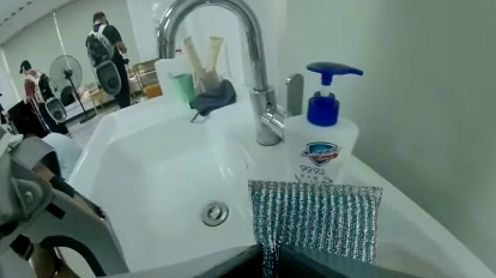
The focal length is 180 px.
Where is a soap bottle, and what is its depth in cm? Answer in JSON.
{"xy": [320, 140], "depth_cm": 17.2}
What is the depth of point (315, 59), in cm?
40.3
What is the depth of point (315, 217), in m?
0.122
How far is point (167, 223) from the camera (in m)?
0.376
